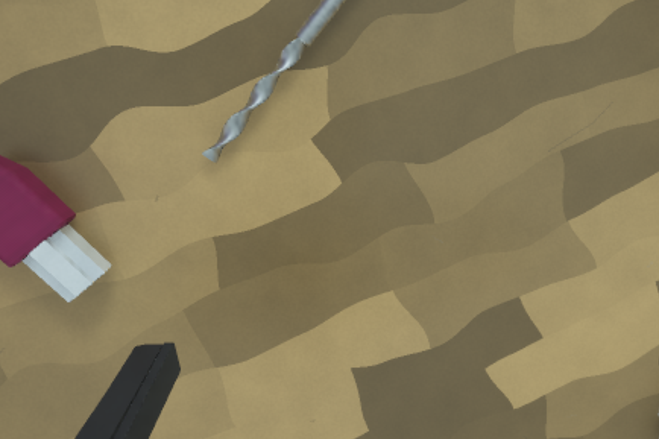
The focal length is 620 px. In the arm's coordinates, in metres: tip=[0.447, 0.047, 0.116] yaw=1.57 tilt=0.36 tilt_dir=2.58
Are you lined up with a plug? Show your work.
Plug: pixel (25, 225)
Spot straight below the gripper: (391, 293)
Gap right in the image ≈ -0.090 m
Gap up in the image ≈ 0.028 m
Image right, in the arm's axes = (cos(yaw), sin(yaw)) = (cos(1.57), sin(1.57)) = (0.001, 1.000)
Image up, in the arm's axes = (-sin(yaw), cos(yaw)) = (-1.000, 0.001)
Move = gap right * image right + gap up * image up = -0.090 * (0.001, 1.000) + 0.028 * (-1.000, 0.001) = (-0.028, -0.090) m
Goal = tip + move = (0.447, 0.047) + (-0.028, -0.090) = (0.419, -0.043) m
Distance to move = sqrt((-0.028)^2 + (-0.090)^2) = 0.094 m
Lined up (within 0.02 m)? 0.094 >= 0.02, so no
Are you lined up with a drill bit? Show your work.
Drill bit: pixel (299, 43)
Spot straight below the gripper: (391, 293)
Gap right in the image ≈ -0.024 m
Gap up in the image ≈ 0.071 m
Image right, in the arm's axes = (cos(yaw), sin(yaw)) = (cos(1.57), sin(1.57)) = (0.001, 1.000)
Image up, in the arm's axes = (-sin(yaw), cos(yaw)) = (-1.000, 0.001)
Move = gap right * image right + gap up * image up = -0.024 * (0.001, 1.000) + 0.071 * (-1.000, 0.001) = (-0.071, -0.024) m
Goal = tip + move = (0.447, 0.047) + (-0.071, -0.024) = (0.376, 0.023) m
Distance to move = sqrt((-0.071)^2 + (-0.024)^2) = 0.075 m
Lined up (within 0.02 m)? 0.075 >= 0.02, so no
